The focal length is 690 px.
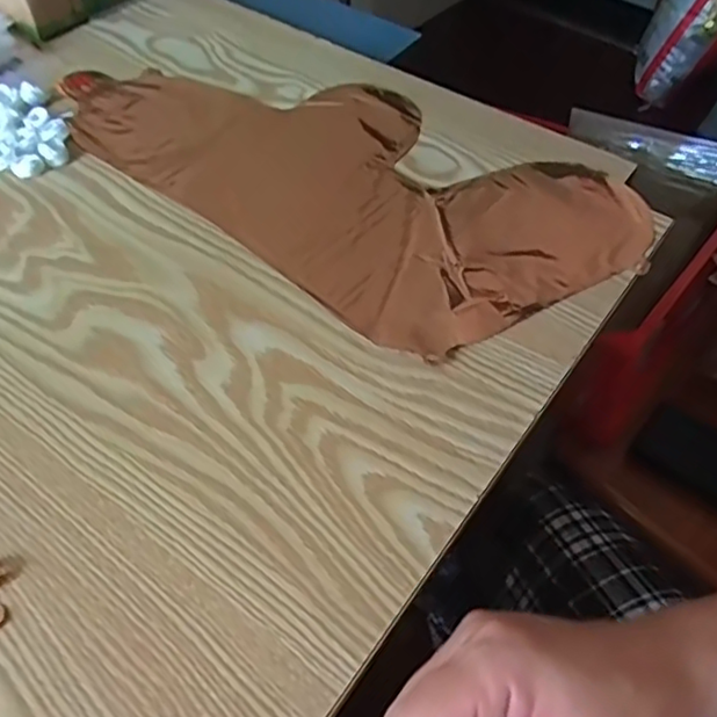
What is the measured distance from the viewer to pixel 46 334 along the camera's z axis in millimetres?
402

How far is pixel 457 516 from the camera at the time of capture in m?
0.329

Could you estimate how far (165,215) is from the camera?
468 mm

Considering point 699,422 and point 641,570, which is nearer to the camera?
point 641,570

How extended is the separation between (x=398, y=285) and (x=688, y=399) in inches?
18.40

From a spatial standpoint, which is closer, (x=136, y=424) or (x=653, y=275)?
(x=136, y=424)

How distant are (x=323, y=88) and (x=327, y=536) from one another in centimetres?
38.6

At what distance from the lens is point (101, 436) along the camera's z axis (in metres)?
0.360

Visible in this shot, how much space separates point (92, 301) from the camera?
41.7 cm

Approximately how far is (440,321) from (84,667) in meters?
0.249

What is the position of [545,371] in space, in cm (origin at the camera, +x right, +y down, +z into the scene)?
(10.4, 0.7, 38.2)

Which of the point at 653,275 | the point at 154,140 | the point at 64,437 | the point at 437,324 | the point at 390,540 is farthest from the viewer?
the point at 653,275

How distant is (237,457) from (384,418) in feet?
0.259

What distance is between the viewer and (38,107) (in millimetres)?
528

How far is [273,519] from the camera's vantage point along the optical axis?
33.0 centimetres

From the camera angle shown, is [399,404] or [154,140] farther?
[154,140]

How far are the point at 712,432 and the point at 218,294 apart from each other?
0.554 meters

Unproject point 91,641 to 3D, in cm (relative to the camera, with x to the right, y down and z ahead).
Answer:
(-11.5, 12.2, 29.7)

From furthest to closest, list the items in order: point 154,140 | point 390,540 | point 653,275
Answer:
point 653,275
point 154,140
point 390,540

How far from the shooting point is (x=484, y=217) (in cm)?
45.8

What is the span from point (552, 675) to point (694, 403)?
1.965ft

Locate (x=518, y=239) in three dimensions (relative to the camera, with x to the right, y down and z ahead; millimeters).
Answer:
(104, -78, 450)

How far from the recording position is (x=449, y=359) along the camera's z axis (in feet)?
1.270
